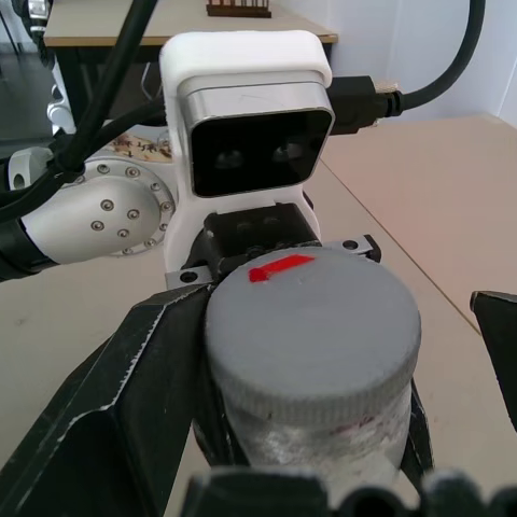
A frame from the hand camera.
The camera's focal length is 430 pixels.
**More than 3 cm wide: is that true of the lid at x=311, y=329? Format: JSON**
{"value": true}

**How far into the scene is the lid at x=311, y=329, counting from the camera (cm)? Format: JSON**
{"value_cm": 8.7}

